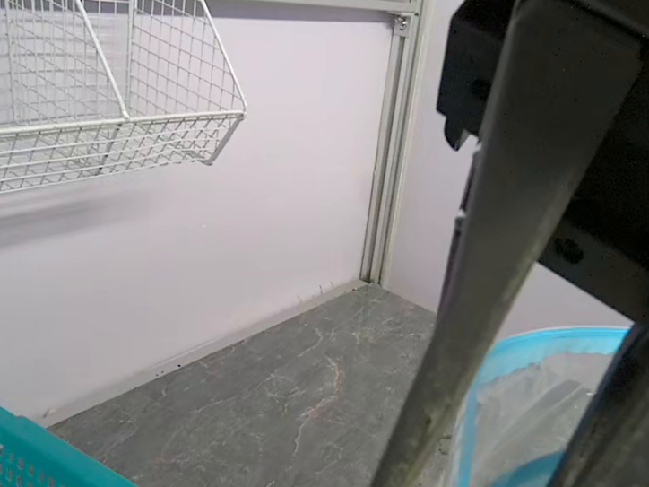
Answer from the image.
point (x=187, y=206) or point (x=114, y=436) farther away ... Point (x=187, y=206).
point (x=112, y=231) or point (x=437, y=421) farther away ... Point (x=112, y=231).
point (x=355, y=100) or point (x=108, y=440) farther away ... Point (x=355, y=100).
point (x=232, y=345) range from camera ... 75 cm.
